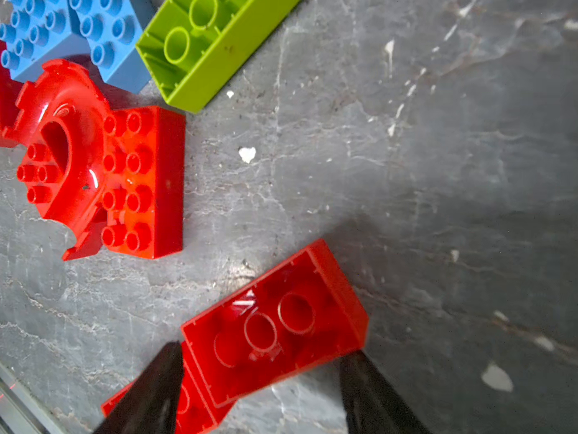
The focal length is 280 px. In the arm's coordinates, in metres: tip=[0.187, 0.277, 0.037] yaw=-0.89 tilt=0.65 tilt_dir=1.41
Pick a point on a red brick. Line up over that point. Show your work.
Red brick: at (273, 322)
Where the gripper would land: (261, 354)
Error right in the image ≈ 0.004 m
Error up in the image ≈ 0.011 m
Image right, in the arm's axes = (cos(yaw), sin(yaw)) = (cos(-0.89), sin(-0.89)) = (0.629, -0.777)
Image up, in the arm's axes = (-sin(yaw), cos(yaw)) = (0.777, 0.629)
Move = error right × image right + error up × image up = 0.004 × (0.629, -0.777) + 0.011 × (0.777, 0.629) = (0.011, 0.004) m
Goal = tip + move = (0.187, 0.277) + (0.011, 0.004) = (0.198, 0.281) m
Distance to move = √(0.011² + 0.004²) = 0.012 m
Lined up to begin with (within 0.02 m)? 0.012 < 0.02, so yes
